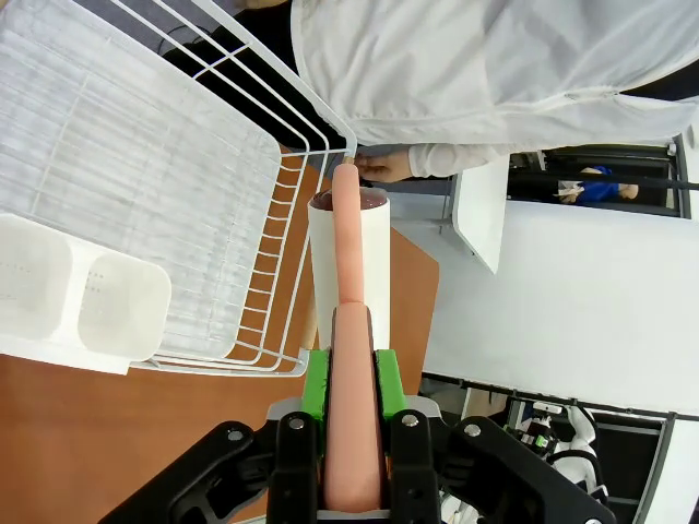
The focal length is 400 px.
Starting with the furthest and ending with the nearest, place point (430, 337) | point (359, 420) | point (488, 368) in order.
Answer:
point (430, 337) > point (488, 368) > point (359, 420)

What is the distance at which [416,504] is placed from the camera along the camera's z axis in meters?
0.074

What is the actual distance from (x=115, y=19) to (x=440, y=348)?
5.265 ft

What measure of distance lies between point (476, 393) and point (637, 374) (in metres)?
0.818

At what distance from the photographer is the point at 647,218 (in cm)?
127.6

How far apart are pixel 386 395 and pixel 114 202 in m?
0.366

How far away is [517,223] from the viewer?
1.577 meters

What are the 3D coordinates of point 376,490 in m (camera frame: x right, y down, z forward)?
(0.007, 0.056, 0.089)

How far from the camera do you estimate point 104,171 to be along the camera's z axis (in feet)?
1.130

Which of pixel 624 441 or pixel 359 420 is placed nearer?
pixel 359 420

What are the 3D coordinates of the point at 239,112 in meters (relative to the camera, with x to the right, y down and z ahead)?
(-0.144, -0.207, 0.487)

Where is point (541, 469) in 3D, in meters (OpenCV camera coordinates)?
(0.047, 0.049, 0.079)

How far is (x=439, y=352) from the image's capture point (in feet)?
5.407

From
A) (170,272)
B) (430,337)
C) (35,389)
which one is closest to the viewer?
(35,389)

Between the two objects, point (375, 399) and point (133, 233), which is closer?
point (375, 399)

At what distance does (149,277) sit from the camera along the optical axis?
0.878ft

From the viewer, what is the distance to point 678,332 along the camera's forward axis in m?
1.118

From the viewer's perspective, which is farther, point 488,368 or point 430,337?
point 430,337

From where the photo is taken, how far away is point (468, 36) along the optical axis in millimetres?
432

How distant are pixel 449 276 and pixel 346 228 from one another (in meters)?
1.584

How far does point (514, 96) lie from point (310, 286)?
0.420m

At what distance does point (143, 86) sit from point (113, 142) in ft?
0.246

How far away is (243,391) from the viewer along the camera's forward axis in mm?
526
